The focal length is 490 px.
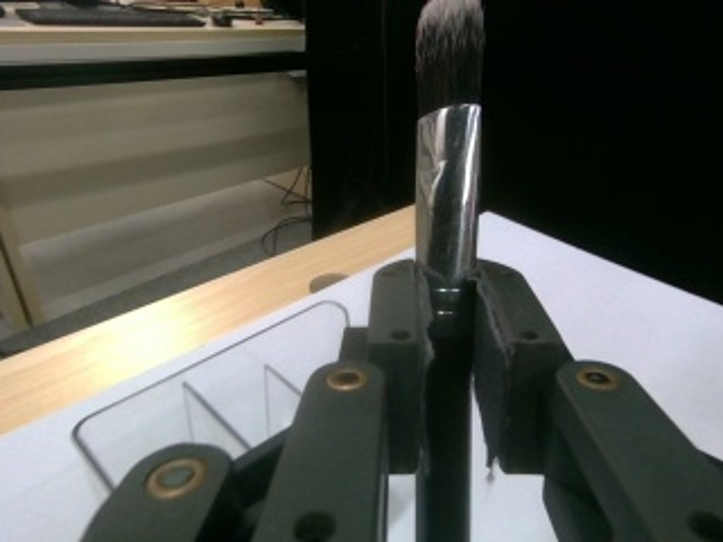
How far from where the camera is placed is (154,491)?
55mm

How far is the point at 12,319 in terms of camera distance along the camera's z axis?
4.467 ft

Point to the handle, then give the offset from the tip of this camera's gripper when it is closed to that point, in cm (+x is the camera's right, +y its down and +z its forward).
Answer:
[446, 339], offset (-0.3, 0.5, -2.5)

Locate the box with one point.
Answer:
(199, 400)

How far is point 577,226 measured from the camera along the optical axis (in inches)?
38.60

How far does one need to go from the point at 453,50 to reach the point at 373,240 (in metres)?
0.503

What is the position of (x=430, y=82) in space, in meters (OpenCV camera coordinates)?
(0.012, -0.032, 0.083)

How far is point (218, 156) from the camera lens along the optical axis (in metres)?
1.621

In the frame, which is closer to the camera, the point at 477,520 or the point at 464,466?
the point at 464,466

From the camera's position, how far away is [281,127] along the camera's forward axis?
176.3 cm

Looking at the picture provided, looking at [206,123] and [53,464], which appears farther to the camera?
[206,123]

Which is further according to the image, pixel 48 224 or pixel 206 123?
pixel 206 123

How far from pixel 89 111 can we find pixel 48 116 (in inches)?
3.63

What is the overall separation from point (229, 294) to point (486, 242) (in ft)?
0.932

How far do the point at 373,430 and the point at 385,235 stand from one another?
539 mm

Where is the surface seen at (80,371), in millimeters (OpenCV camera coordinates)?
(-206, 74, 375)

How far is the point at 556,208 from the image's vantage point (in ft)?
3.309

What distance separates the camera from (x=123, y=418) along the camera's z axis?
195 mm

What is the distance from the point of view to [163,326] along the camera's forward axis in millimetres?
425
